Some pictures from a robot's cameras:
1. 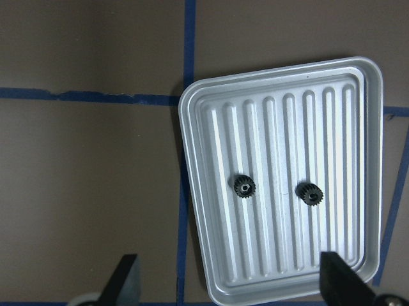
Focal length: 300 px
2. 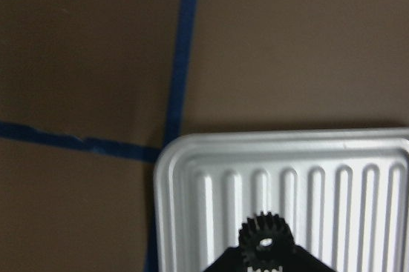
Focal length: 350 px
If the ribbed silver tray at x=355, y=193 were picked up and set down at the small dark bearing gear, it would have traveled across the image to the left.
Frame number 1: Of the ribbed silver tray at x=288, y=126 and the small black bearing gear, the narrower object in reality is the small black bearing gear.
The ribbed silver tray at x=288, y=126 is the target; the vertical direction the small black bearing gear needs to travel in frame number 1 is up.
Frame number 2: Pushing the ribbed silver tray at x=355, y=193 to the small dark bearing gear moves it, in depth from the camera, closer
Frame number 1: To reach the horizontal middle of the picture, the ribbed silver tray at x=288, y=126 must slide left.
